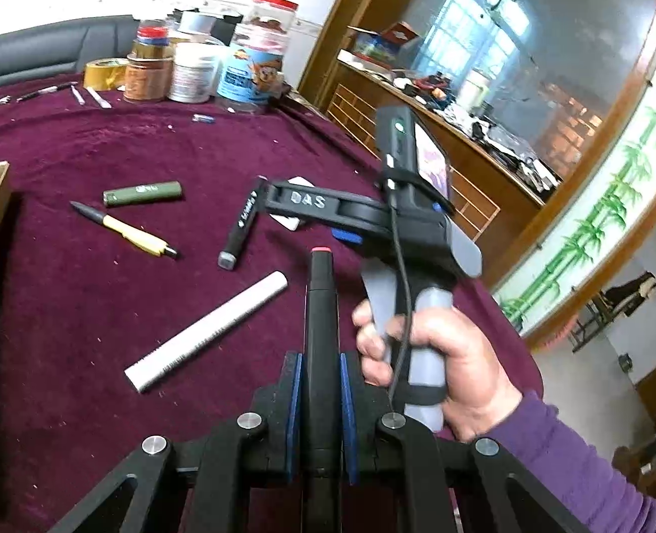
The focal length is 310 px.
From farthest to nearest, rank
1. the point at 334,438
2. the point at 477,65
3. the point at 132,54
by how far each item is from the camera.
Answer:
the point at 477,65 > the point at 132,54 > the point at 334,438

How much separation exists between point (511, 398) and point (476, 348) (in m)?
0.055

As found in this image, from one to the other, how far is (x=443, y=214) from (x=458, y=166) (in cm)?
89.2

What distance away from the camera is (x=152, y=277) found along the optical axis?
0.682ft

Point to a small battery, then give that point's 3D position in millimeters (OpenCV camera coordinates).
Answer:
(203, 117), at (-192, -236, 418)

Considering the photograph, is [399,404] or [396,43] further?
[396,43]

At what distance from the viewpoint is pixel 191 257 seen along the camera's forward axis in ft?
0.776

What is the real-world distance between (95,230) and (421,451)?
27.7 cm

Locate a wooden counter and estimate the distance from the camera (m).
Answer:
(463, 151), 0.887 m

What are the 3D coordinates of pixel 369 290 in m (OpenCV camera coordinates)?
(0.029, 0.017, 0.216)

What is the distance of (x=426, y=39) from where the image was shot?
121.2 cm

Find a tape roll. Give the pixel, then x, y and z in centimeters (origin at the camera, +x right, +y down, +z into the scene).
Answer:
(104, 74), at (-41.3, -37.3, 38.6)

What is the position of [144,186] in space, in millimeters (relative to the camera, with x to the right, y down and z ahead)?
(-174, -79, 254)

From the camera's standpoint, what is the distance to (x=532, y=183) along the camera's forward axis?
0.777 metres

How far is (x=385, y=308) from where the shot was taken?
0.671ft

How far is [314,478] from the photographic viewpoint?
3.06 inches

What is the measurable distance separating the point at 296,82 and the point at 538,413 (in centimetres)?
202.5

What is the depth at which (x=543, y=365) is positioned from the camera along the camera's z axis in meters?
1.563

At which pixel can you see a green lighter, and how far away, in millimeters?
(141, 192), 249 millimeters

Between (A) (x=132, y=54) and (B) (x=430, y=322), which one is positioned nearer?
(B) (x=430, y=322)

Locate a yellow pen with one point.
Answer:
[130,233]

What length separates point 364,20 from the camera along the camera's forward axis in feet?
3.799

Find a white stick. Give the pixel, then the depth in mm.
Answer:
(209, 330), 188 mm
